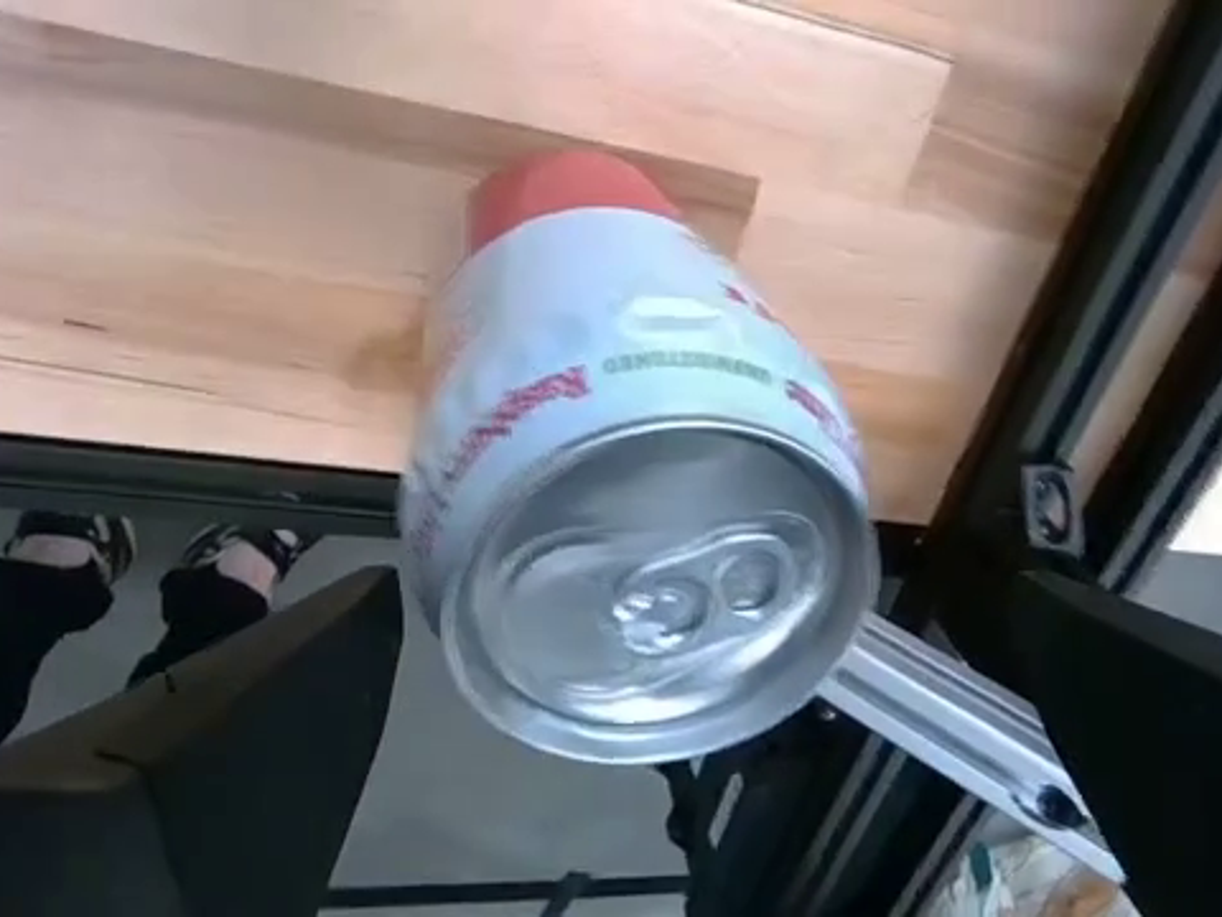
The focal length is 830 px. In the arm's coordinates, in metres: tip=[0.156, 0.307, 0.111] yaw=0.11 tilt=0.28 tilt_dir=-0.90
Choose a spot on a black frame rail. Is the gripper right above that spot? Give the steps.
Black frame rail: at (1213, 370)
Going straight down, the gripper lands at: (724, 584)
Offset right in the picture ≈ 0.177 m
Offset up in the picture ≈ -0.039 m (measured parallel to the ground, though from here the point appears above the landing spot)
Picture right, in the arm's axes = (cos(yaw), sin(yaw)) = (cos(0.11), sin(0.11)) = (0.994, 0.110)
Picture up, in the arm's axes = (-sin(yaw), cos(yaw)) = (-0.110, 0.994)
Move = offset right × picture right + offset up × picture up = 0.177 × (0.994, 0.110) + (-0.039) × (-0.110, 0.994) = (0.180, -0.019) m
Goal = tip + move = (0.156, 0.307) + (0.180, -0.019) = (0.336, 0.288) m
Length of the move = √(0.180² + (-0.019)²) = 0.181 m
Lined up (within 0.02 m)? 0.181 ≥ 0.02, so no
